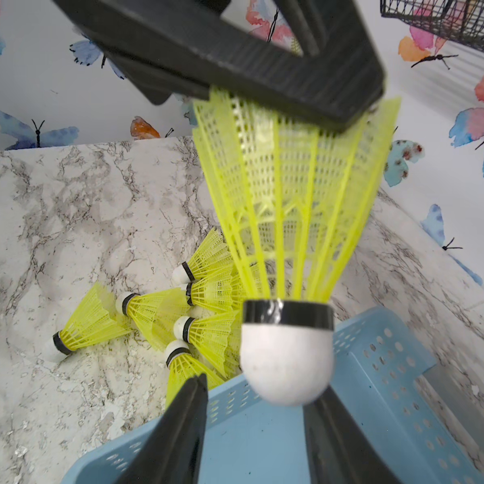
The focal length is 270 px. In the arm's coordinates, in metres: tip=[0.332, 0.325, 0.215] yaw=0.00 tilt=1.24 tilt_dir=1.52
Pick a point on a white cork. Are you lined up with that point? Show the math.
White cork: at (286, 360)
Spot straight below the gripper: (249, 394)
Offset right in the picture ≈ 0.003 m
Offset up in the picture ≈ -0.004 m
Picture right, in the arm's axes = (cos(yaw), sin(yaw)) = (cos(0.00), sin(0.00)) = (1.000, 0.000)
Picture up, in the arm's axes = (-sin(yaw), cos(yaw)) = (0.000, 1.000)
Move = offset right · picture right + offset up · picture up = 0.003 · (1.000, 0.000) + (-0.004) · (0.000, 1.000) = (0.003, -0.004) m
Target = tip + move = (0.332, 0.325) + (0.003, -0.004) = (0.335, 0.321) m
Distance to move = √(0.003² + (-0.004)²) = 0.005 m
Lined up (within 0.02 m)? 0.005 < 0.02, so yes
